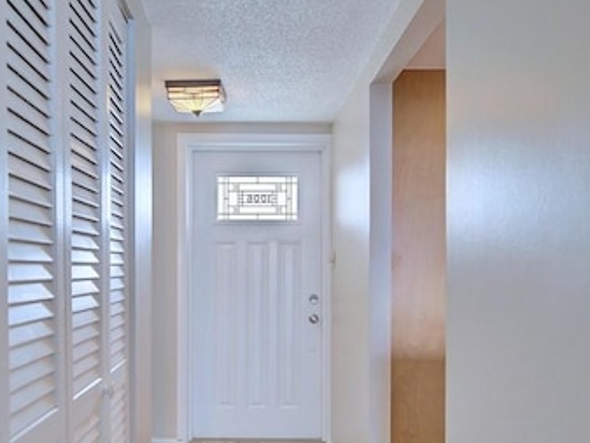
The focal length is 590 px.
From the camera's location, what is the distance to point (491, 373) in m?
1.35

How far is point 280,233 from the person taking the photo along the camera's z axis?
4161mm

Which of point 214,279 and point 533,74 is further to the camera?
point 214,279

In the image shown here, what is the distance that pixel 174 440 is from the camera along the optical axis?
12.9 feet

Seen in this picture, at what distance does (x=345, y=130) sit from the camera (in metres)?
3.60

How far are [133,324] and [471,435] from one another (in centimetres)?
119

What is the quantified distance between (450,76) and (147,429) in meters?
1.65

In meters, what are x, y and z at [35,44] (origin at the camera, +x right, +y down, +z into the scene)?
(-0.52, -0.35, 1.18)

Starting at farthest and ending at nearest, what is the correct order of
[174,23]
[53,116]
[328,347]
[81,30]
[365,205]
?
[328,347] → [365,205] → [174,23] → [81,30] → [53,116]

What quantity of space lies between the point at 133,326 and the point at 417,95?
184 centimetres

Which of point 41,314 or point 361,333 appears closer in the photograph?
point 41,314

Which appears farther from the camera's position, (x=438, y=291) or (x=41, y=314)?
(x=438, y=291)

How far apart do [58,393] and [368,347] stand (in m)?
1.81

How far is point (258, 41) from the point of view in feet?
8.48

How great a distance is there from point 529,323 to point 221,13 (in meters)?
1.67

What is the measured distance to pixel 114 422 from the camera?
5.85ft

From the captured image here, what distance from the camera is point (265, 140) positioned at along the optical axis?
4135 mm

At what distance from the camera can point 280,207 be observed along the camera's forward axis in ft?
13.7

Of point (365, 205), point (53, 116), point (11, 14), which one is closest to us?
point (11, 14)

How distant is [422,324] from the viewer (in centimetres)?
297

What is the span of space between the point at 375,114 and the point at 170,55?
0.99m

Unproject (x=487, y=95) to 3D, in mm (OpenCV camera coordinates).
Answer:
(432, -281, 1393)

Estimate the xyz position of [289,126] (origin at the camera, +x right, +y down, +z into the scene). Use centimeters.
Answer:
(-5, -65, 417)
